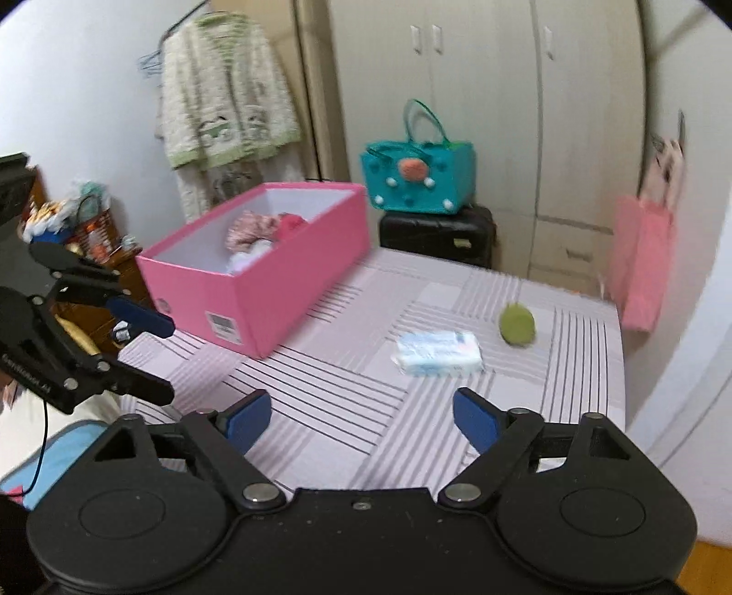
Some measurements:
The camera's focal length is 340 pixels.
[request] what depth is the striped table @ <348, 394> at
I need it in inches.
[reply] 12.3
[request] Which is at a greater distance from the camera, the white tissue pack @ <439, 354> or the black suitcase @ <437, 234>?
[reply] black suitcase
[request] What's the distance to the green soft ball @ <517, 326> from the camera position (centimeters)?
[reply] 33.2
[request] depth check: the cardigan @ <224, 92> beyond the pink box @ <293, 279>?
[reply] yes
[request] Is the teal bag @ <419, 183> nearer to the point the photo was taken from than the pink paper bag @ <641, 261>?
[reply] no
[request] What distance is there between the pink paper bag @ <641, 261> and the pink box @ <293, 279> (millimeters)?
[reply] 668
